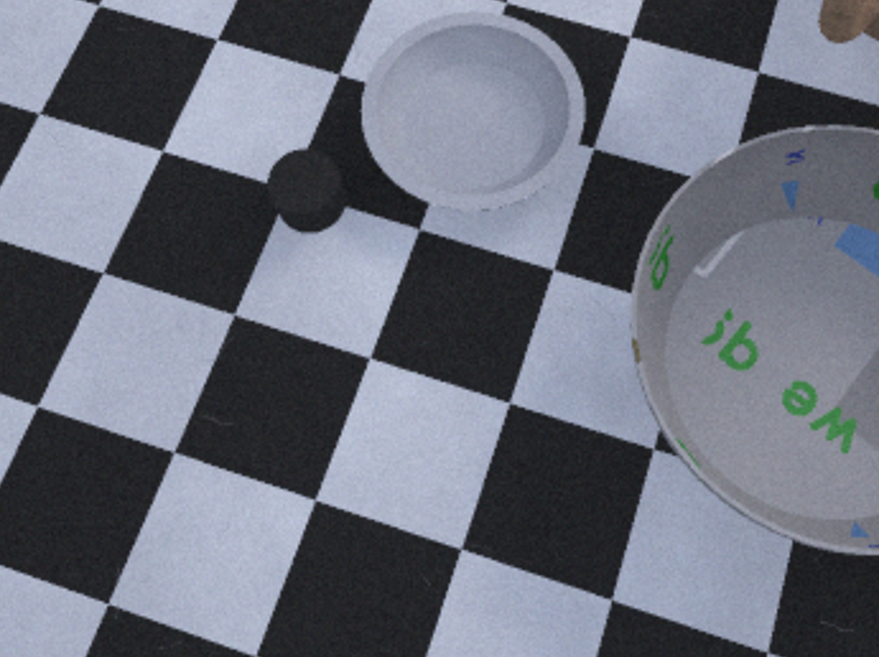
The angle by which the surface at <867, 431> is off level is 0°.
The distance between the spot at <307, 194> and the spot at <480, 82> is 2.5 inches.
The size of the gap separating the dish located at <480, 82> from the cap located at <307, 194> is 0.4 inches.
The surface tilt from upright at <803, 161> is 17°.
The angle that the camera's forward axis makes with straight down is 18°.
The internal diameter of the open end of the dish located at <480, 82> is 2.1 inches.
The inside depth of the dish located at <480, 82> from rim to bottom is 0.4 inches.
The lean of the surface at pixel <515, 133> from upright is 90°.
